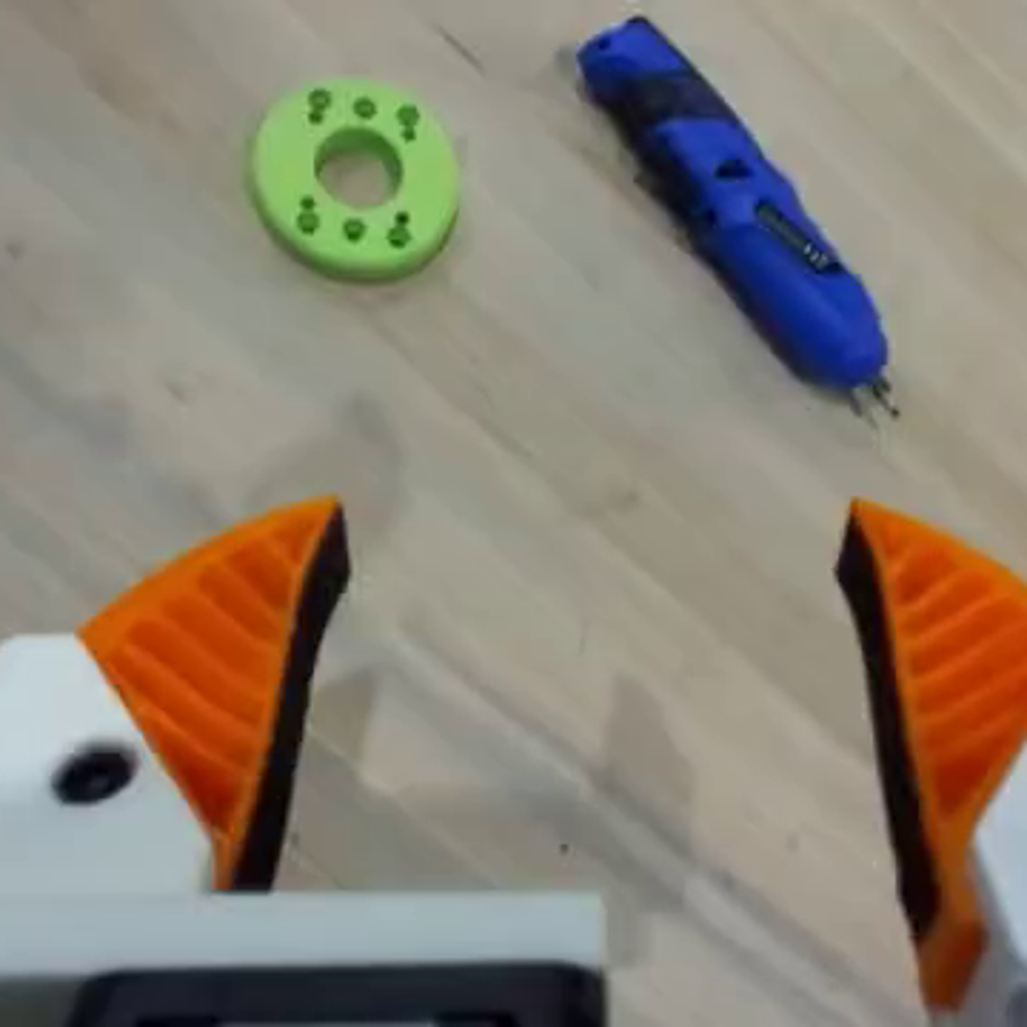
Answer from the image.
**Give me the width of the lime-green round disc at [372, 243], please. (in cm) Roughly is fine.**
roughly 9 cm

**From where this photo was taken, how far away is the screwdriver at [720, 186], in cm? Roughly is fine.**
roughly 48 cm

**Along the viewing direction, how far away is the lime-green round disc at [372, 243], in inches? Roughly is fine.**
roughly 18 in

